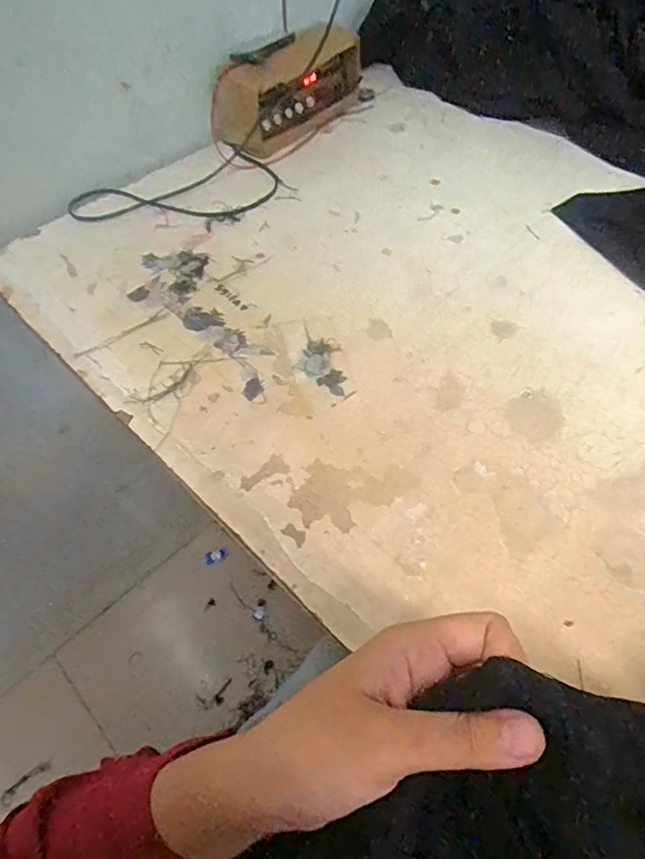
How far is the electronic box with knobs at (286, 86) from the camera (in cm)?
64.0
